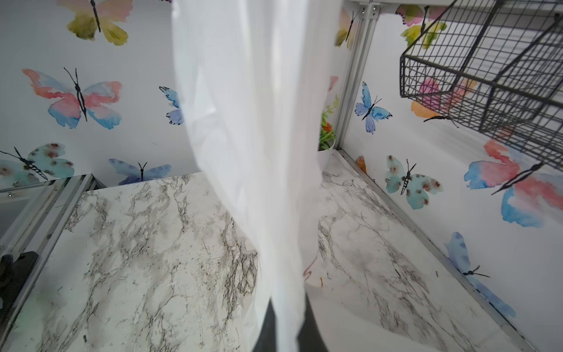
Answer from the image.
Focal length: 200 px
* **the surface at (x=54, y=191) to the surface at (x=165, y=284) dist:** 38 cm
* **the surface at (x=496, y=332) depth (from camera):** 31 cm
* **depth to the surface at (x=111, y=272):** 34 cm
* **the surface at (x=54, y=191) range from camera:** 46 cm
